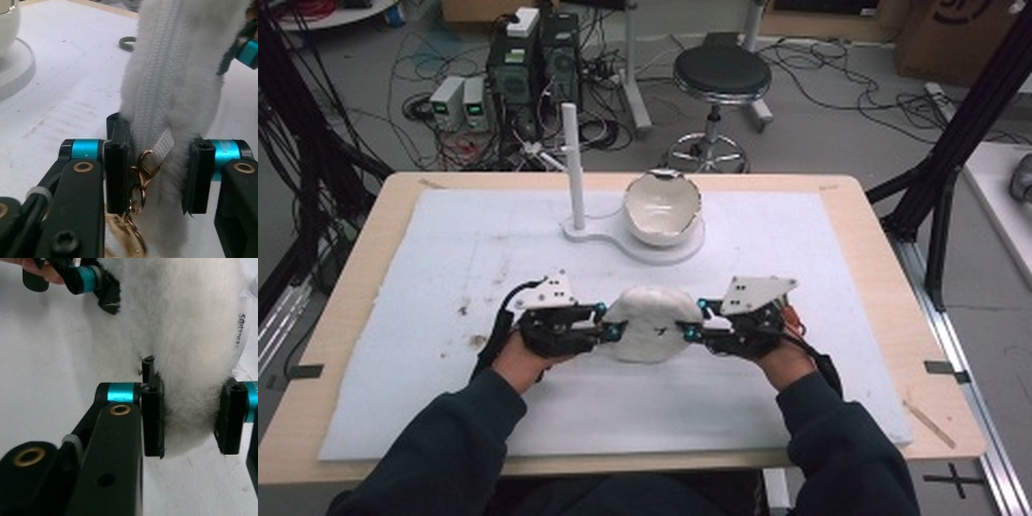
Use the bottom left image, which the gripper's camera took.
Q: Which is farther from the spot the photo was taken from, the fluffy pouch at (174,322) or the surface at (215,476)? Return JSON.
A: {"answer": "surface at (215,476)"}
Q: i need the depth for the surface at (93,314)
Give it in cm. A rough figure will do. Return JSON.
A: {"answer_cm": 27}
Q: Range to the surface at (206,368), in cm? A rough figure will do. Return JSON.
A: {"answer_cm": 9}
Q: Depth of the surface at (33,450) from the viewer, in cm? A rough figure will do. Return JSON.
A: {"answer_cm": 6}
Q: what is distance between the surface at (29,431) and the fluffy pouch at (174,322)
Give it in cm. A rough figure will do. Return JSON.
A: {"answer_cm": 14}
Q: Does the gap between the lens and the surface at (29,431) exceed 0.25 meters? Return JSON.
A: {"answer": false}
